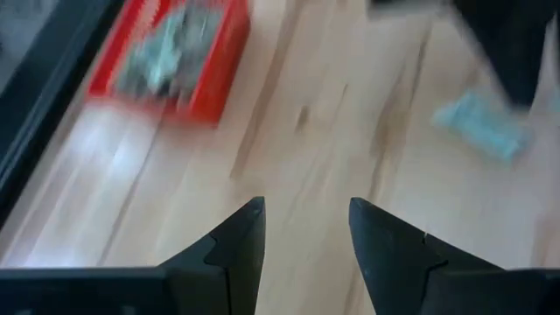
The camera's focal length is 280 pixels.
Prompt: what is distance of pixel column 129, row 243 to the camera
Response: Roughly 25.0 cm from the viewpoint.

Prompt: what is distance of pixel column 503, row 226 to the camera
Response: Roughly 18.4 cm from the viewpoint.

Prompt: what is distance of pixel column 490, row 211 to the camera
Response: Roughly 18.8 cm from the viewpoint.

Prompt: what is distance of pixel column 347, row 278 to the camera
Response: Roughly 19.7 cm from the viewpoint.

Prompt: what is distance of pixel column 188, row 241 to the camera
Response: Roughly 23.6 cm from the viewpoint.

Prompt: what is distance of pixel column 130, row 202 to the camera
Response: Roughly 26.3 cm from the viewpoint.

